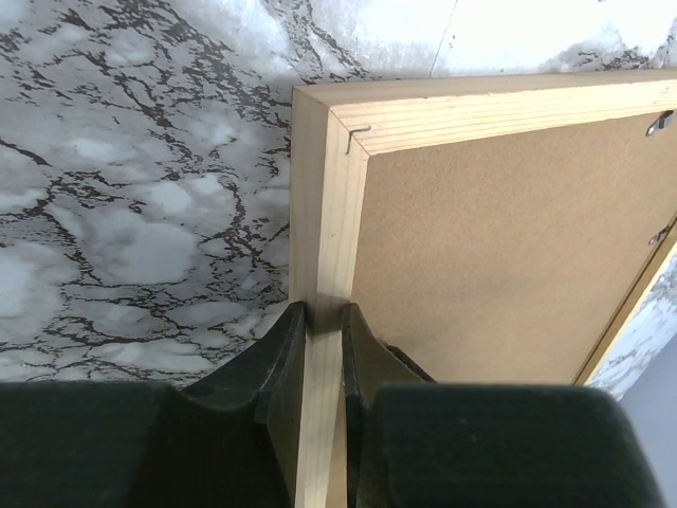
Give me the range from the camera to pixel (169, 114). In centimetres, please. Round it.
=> 10
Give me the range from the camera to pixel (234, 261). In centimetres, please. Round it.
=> 14
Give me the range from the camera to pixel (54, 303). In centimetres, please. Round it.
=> 11
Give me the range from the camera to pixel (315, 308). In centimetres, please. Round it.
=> 14
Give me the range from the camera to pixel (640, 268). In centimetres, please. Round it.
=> 33
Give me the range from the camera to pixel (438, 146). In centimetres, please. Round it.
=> 14
